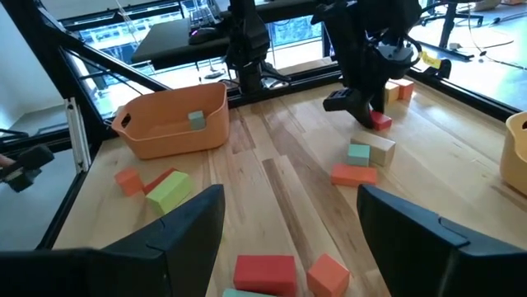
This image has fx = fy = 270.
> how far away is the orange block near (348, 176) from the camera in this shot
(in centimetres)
Roughly 37.7 centimetres.
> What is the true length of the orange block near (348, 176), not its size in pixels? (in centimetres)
It comes to about 6.1 centimetres.
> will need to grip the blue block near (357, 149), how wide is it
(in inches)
It's about 1.2 inches across.
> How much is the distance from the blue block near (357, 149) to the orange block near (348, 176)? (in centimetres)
The distance is about 4.5 centimetres.
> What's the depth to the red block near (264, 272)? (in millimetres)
Somewhere near 263 millimetres.
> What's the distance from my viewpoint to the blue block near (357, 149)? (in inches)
It's about 15.5 inches away.
